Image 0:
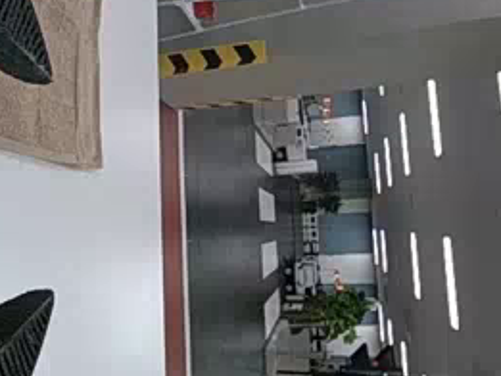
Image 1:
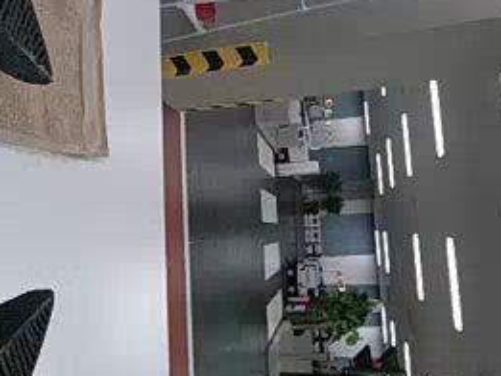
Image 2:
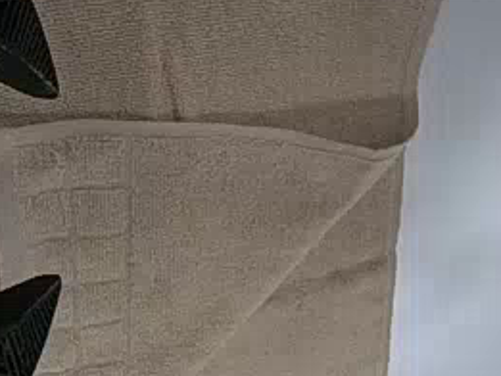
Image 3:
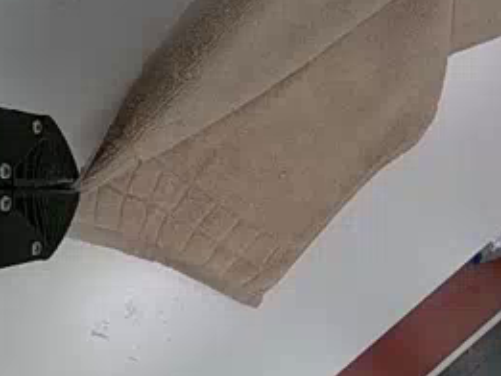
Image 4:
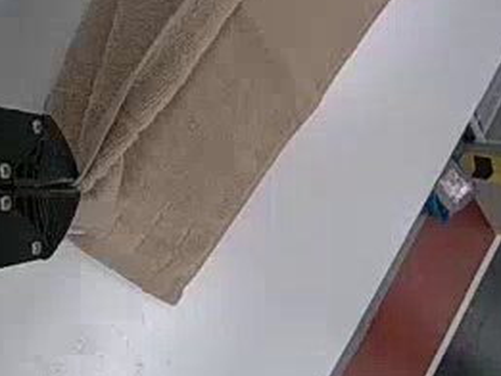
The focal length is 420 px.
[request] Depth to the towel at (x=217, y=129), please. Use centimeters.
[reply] 34 centimetres
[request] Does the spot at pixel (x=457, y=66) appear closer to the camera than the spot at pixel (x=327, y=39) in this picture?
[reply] No
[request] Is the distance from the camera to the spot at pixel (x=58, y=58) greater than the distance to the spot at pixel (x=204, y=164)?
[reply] No
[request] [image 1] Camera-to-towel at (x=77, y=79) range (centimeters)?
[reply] 42 centimetres
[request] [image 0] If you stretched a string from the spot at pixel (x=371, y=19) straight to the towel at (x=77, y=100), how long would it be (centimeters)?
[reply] 201 centimetres
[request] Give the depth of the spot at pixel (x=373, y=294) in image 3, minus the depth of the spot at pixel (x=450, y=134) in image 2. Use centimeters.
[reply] 18 centimetres
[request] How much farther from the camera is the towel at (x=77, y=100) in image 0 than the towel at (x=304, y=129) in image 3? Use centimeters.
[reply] 6 centimetres
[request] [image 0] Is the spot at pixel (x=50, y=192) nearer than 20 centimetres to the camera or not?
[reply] No
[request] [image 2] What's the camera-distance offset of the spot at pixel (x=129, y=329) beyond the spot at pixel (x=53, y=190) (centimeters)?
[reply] 5 centimetres
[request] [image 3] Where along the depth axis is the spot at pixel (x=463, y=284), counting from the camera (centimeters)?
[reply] 238 centimetres
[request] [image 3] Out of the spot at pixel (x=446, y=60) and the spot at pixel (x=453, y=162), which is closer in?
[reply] The spot at pixel (x=446, y=60)
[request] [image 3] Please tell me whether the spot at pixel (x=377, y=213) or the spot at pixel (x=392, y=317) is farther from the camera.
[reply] The spot at pixel (x=392, y=317)
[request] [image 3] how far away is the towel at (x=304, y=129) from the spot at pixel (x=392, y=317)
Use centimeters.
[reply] 32 centimetres
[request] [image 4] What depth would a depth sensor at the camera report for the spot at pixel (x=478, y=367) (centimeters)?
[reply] 318 centimetres
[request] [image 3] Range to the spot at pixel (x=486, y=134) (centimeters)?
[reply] 48 centimetres
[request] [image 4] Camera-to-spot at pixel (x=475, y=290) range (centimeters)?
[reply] 282 centimetres
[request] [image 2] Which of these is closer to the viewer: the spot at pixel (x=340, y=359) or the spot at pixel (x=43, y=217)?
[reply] The spot at pixel (x=43, y=217)
